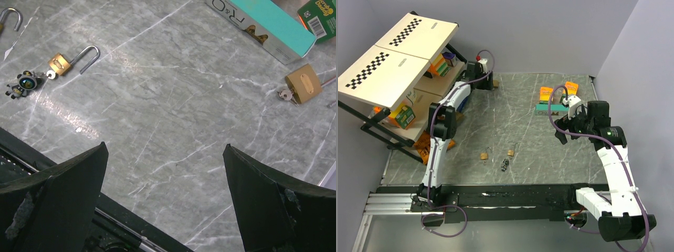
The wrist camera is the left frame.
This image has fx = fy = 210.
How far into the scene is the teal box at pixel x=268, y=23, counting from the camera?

32.0 cm

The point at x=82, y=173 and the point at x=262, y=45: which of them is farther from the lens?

the point at x=262, y=45

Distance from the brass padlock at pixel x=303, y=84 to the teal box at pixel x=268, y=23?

12.6 cm

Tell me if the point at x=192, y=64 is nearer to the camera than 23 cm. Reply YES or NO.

NO

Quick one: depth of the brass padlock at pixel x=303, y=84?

36.0 cm

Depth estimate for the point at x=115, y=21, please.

35.7 cm

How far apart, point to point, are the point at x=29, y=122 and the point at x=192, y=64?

30.6 cm

